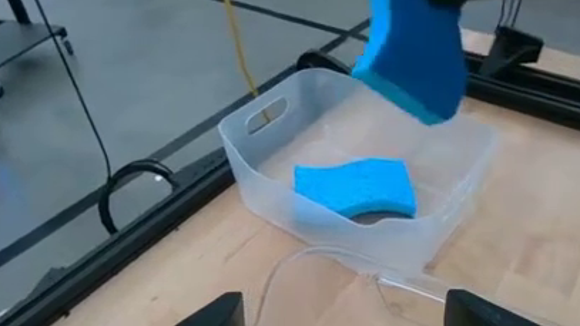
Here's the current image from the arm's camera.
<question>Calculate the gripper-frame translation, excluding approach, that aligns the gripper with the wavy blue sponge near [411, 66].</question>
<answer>right by 0.049m, then up by 0.051m</answer>
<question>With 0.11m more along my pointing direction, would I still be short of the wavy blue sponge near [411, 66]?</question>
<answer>yes</answer>
